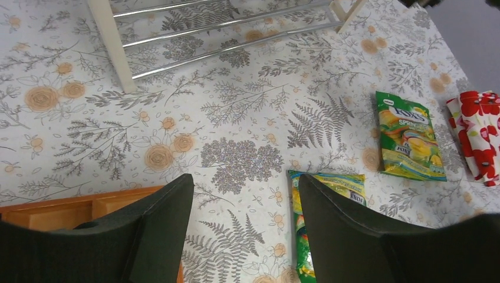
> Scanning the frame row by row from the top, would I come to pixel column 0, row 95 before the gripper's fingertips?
yes
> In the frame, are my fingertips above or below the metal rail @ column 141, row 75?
below
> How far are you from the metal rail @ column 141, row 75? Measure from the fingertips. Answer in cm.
30.1 centimetres
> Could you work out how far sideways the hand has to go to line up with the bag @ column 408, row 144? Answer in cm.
right by 28.5 centimetres
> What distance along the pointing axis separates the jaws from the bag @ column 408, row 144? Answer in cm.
20.9 centimetres
